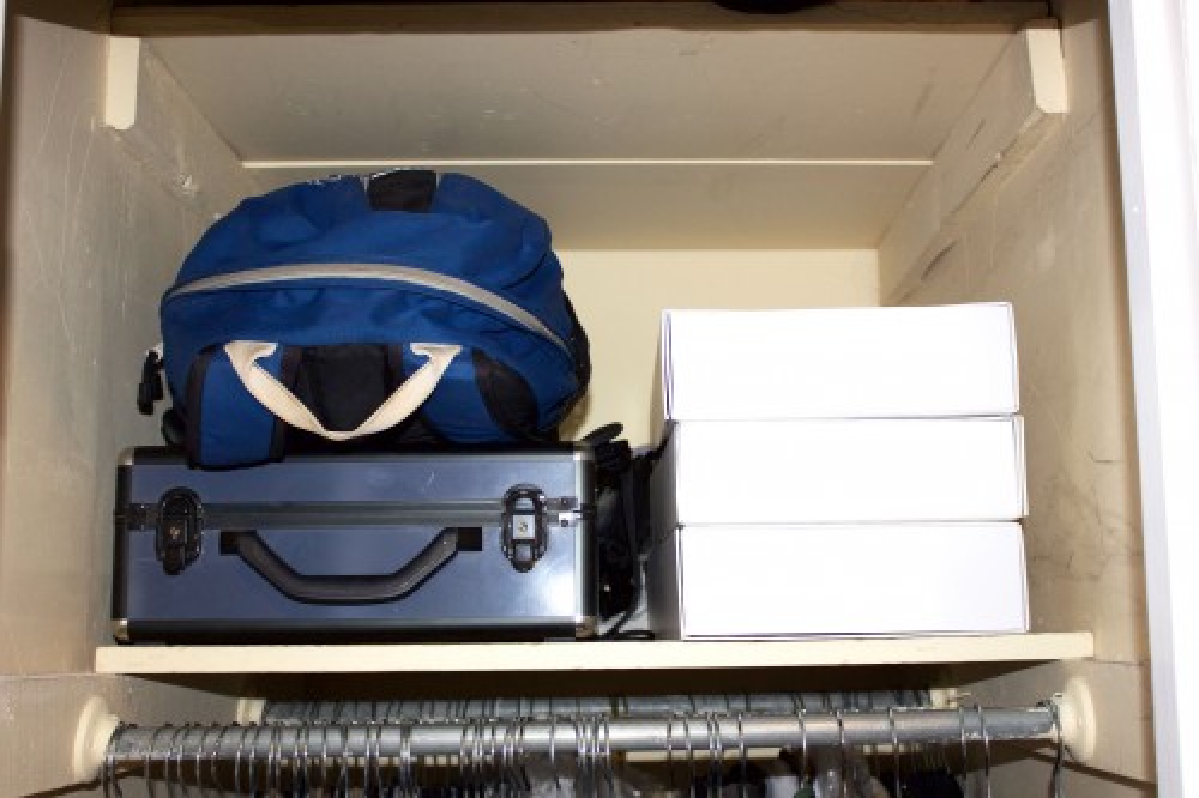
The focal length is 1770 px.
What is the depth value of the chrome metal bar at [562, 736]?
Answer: approximately 1.36 metres
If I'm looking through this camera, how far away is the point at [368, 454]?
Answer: approximately 1.43 metres
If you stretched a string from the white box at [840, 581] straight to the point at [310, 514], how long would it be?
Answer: approximately 0.43 metres
